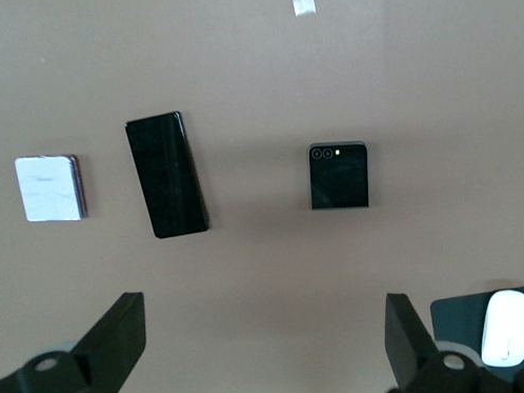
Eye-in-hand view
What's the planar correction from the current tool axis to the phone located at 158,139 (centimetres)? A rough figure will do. left: 16 and up: 4
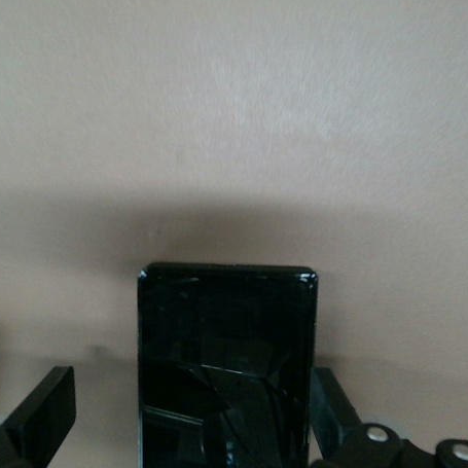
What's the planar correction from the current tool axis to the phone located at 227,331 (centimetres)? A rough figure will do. right: 1 and up: 2
